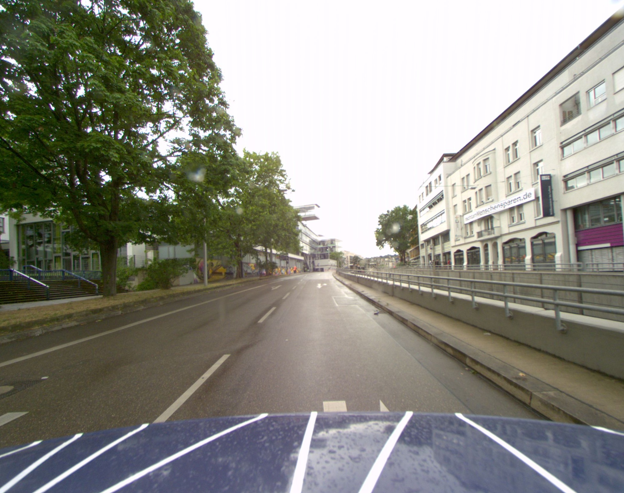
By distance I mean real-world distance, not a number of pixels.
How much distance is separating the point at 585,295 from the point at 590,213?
18140 millimetres

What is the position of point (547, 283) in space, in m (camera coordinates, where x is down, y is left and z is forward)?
(1.81, -11.45, 13.50)

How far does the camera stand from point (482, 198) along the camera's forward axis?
3698 cm

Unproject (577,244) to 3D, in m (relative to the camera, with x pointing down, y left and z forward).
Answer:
(-0.13, -23.50, 24.89)

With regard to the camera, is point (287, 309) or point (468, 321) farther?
point (287, 309)

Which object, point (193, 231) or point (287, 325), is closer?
point (287, 325)

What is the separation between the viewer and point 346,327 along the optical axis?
7.46 m

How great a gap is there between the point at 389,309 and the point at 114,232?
12249 mm

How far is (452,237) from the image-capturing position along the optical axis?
151 feet

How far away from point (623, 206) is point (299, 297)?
25074 mm

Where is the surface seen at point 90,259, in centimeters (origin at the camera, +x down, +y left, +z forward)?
(165, 2624, 3353)

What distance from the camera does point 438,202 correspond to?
52.4 metres

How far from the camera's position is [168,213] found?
61.7 feet

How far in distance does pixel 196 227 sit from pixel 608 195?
3041 centimetres

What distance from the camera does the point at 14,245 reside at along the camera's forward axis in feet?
117

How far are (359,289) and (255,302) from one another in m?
6.31

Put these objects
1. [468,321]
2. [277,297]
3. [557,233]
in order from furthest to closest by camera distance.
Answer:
[557,233] > [277,297] > [468,321]

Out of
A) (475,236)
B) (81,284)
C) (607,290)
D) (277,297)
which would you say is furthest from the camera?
(475,236)

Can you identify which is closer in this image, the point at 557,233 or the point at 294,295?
the point at 294,295

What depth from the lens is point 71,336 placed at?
7.74 meters

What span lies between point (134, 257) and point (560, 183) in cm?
3951

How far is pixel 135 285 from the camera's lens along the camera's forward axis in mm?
25716

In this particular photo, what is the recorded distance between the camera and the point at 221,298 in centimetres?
1633
